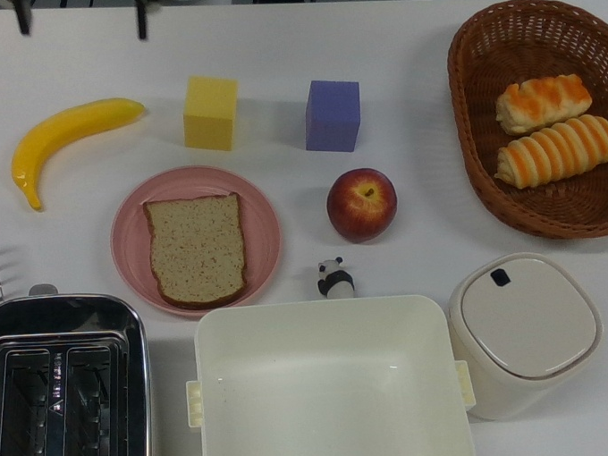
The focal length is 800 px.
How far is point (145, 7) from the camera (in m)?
0.615
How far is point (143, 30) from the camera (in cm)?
63.2
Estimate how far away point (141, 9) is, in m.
0.613
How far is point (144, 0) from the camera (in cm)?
60.2
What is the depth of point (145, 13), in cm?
62.1
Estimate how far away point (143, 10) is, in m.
0.618
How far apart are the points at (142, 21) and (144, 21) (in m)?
0.002
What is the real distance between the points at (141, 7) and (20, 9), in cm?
9.4
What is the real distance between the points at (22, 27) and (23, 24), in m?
0.003
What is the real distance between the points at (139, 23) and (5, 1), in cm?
10.3
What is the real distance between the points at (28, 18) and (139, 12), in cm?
9.4
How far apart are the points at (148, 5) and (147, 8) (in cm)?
0.3
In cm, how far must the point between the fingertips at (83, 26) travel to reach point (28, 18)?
4.4
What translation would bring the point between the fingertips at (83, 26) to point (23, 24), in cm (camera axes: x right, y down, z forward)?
-4.4, 0.4, -1.5
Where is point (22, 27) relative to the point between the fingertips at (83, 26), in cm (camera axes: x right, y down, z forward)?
-4.6, 0.5, -1.3
